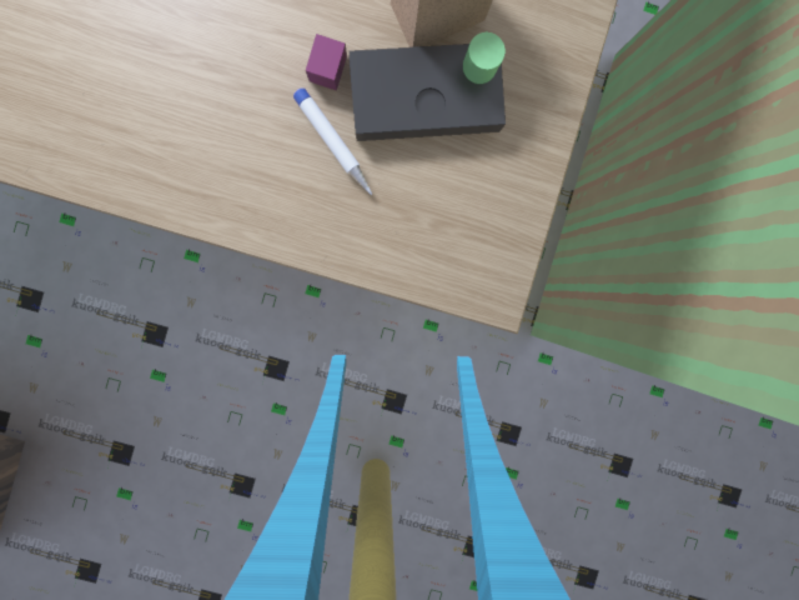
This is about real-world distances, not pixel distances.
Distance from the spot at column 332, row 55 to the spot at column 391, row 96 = 6.6 cm
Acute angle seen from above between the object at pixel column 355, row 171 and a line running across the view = 54°
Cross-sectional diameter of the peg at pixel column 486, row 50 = 3.2 cm
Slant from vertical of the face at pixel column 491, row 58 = 89°
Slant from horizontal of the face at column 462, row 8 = 90°
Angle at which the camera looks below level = 87°
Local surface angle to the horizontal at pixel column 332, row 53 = 0°
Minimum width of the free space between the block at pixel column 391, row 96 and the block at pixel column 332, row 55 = 0.4 cm
